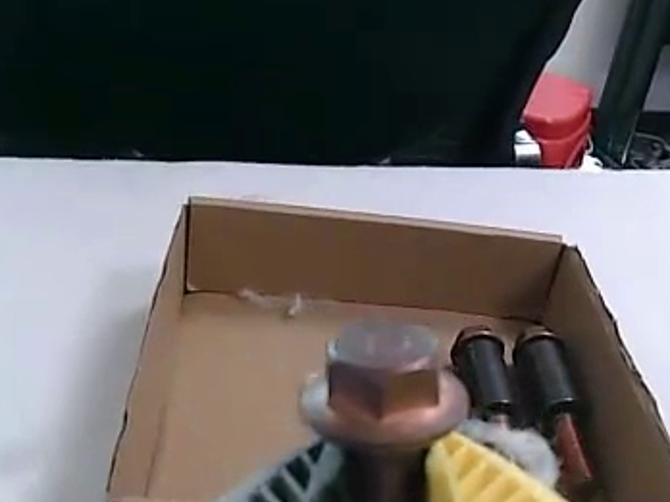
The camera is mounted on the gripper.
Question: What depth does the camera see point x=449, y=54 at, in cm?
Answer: 67 centimetres, roughly.

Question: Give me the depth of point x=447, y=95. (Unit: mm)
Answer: 699 millimetres or so.

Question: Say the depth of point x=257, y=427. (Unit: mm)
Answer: It's 308 millimetres away.

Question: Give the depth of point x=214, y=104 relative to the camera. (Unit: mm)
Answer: Depth: 662 millimetres.

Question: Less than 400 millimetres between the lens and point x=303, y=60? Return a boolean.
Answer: false

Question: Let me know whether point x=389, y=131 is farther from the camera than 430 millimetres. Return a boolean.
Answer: true

